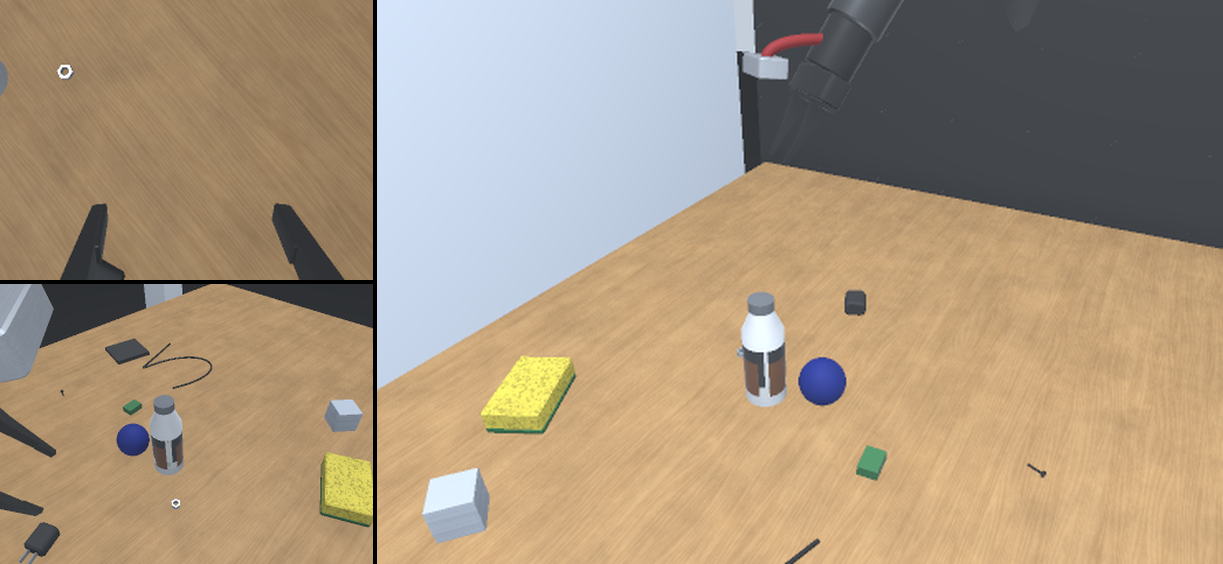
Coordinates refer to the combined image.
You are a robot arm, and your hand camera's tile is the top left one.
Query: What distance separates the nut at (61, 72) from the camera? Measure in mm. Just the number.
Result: 325
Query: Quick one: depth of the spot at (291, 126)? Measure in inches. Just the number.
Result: 13.2
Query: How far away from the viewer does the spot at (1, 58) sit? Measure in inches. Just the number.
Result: 12.9
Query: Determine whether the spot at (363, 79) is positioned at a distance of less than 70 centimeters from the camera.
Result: yes
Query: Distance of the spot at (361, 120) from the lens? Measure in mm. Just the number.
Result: 337
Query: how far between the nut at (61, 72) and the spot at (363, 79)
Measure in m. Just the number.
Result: 0.280
